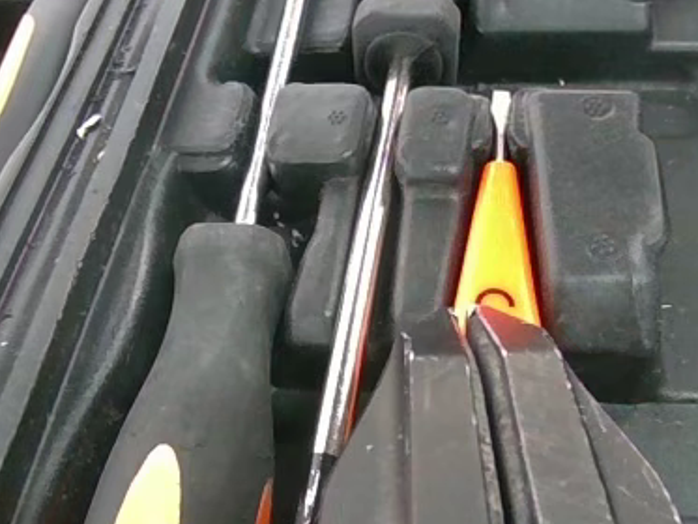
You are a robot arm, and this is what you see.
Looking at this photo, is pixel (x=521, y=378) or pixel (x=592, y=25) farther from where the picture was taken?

pixel (x=592, y=25)

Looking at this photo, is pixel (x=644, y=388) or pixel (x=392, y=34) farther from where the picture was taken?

pixel (x=392, y=34)

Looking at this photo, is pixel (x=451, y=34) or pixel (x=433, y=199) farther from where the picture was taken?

pixel (x=451, y=34)

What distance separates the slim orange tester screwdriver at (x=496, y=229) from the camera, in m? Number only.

0.109

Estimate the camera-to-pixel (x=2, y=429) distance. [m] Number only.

0.097

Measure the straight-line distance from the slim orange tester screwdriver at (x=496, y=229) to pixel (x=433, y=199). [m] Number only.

0.013

